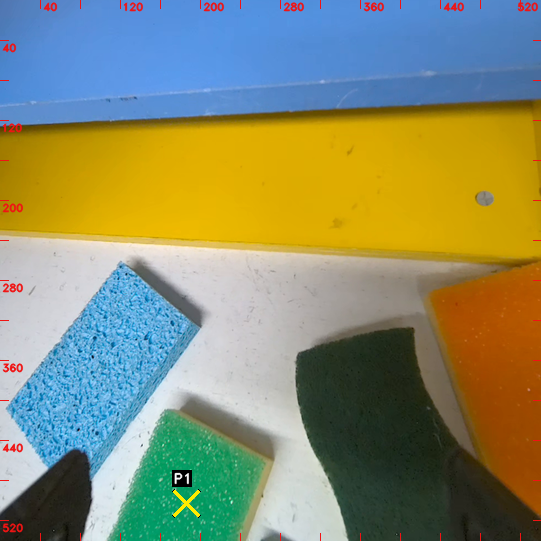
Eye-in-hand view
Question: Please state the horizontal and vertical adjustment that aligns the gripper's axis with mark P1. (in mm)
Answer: 42 to the left, 115 down

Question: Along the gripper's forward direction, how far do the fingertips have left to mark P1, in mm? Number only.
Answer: 61

